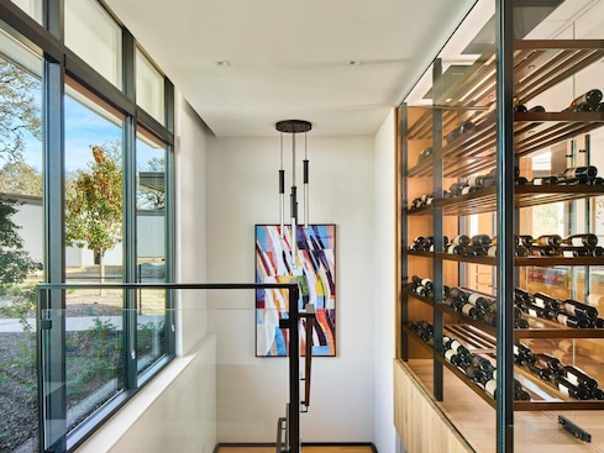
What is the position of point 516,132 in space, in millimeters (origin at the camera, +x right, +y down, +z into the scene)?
(945, -413, 1941)

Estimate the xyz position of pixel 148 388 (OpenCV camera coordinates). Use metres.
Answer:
(-0.97, 1.02, 2.81)

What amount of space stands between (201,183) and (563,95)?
146 inches

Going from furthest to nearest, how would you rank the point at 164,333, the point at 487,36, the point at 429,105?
the point at 429,105
the point at 164,333
the point at 487,36

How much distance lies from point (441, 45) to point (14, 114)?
2.21 meters

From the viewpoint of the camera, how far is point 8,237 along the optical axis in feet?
5.96

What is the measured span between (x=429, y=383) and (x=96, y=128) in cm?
278

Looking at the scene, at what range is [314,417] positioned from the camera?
5.07 metres

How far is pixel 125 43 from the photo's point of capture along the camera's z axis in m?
3.03

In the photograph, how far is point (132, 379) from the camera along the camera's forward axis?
2.74 m

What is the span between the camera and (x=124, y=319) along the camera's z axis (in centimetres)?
231

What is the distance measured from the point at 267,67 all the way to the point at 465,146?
135 centimetres

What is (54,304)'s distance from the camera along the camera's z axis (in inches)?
80.4

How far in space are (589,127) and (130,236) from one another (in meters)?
2.76

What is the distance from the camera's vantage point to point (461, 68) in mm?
2528

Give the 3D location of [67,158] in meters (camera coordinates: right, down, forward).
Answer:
(-1.23, -0.36, 2.33)

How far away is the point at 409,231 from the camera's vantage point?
12.2 ft

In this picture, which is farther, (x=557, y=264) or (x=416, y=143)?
(x=416, y=143)

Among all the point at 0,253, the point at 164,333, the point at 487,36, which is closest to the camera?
the point at 0,253

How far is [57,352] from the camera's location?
2.06m

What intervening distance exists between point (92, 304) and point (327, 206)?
325 cm

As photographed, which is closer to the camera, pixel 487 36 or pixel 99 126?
pixel 487 36

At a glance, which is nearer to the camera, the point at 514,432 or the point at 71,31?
the point at 514,432
